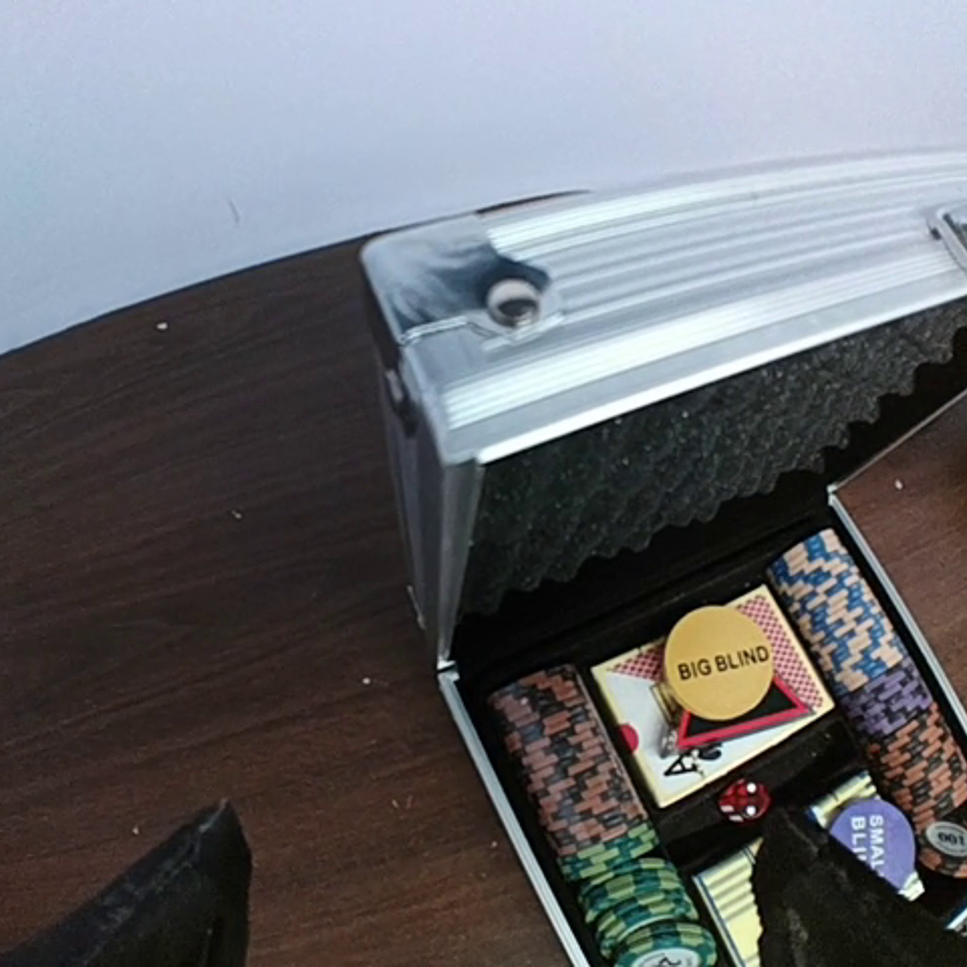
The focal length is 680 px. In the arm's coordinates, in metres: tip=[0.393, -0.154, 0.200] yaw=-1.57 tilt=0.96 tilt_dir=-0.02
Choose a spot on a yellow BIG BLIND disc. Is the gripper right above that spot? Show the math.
Yellow BIG BLIND disc: pixel (716, 649)
Where the gripper would land: (490, 864)
Offset right in the picture ~ 0.090 m
Offset up in the picture ~ 0.081 m
Picture right, in the arm's axes = (cos(yaw), sin(yaw)) = (cos(-1.57), sin(-1.57)) = (0.001, -1.000)
Picture up, in the arm's axes = (-sin(yaw), cos(yaw)) = (1.000, 0.001)
Move = offset right * picture right + offset up * picture up = 0.090 * (0.001, -1.000) + 0.081 * (1.000, 0.001) = (0.081, -0.090) m
Target = tip + move = (0.393, -0.154) + (0.081, -0.090) = (0.474, -0.244) m
Length of the move = sqrt(0.081**2 + (-0.090)**2) = 0.121 m
Lined up (within 0.02 m)? 0.121 >= 0.02, so no
